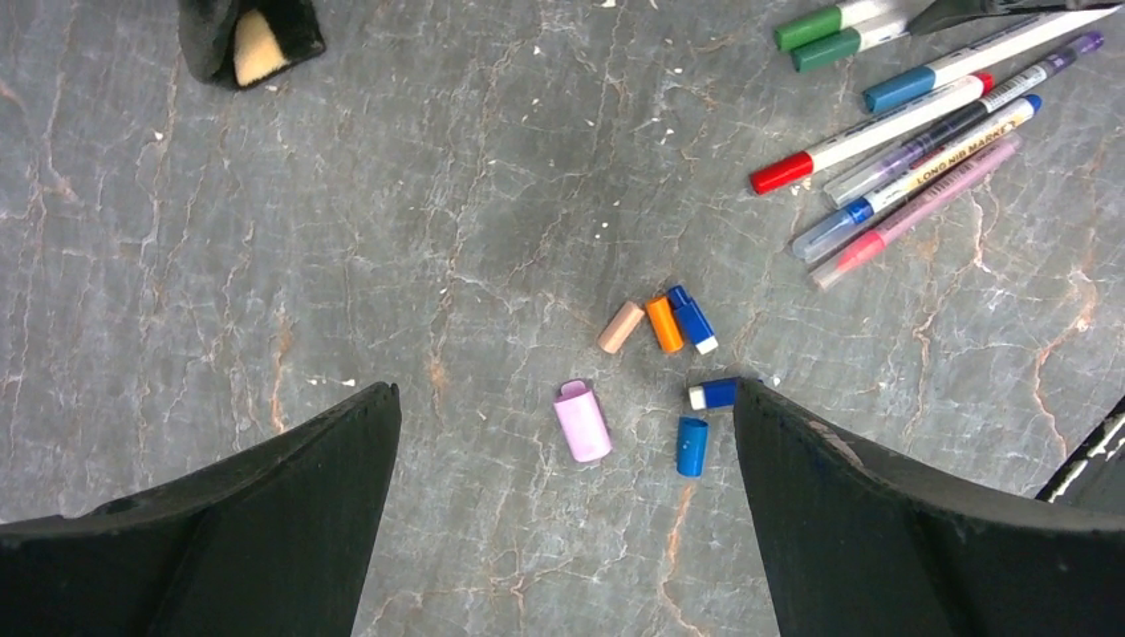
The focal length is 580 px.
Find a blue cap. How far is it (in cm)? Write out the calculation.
Location: (693, 427)
Edge pixels: (688, 475), (694, 418)
Span in pixels = √((694 - 688)² + (475 - 418)²) = 57 px
True span ≈ 3.4 cm
Distance = focal length · true span / span in pixels = 580 · 3.4 / 57 = 34.6 cm
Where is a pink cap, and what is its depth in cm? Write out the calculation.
Location: (576, 404)
Edge pixels: (567, 383), (596, 460)
Span in pixels = √((596 - 567)² + (460 - 383)²) = 82 px
True span ≈ 4.7 cm
Distance = focal length · true span / span in pixels = 580 · 4.7 / 82 = 33.2 cm
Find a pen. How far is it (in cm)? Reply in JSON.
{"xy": [966, 175], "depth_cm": 28.7}
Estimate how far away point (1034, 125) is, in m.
0.29
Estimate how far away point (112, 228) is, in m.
0.35
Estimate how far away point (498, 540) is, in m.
0.36
